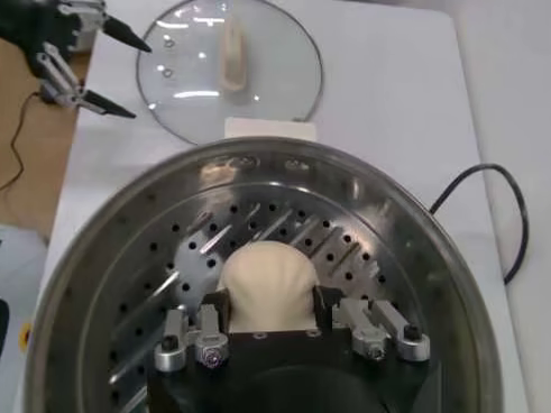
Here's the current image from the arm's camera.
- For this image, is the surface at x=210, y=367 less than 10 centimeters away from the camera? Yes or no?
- no
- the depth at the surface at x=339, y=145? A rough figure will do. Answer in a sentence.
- The surface at x=339, y=145 is at a depth of 55 centimeters.
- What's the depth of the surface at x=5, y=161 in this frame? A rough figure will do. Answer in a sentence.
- The camera is separated from the surface at x=5, y=161 by 121 centimeters.
